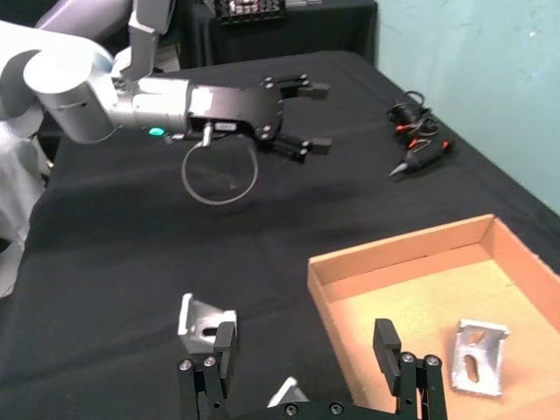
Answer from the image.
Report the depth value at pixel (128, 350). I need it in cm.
~29.3 centimetres
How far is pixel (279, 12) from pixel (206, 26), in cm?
~21.4 centimetres
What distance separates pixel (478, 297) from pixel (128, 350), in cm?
~32.2 centimetres
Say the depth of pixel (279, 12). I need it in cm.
~98.1 centimetres
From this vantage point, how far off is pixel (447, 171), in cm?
~46.2 centimetres
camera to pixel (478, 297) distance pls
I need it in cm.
~32.5 centimetres
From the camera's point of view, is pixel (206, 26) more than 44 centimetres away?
yes
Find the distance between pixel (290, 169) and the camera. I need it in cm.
~46.7 centimetres
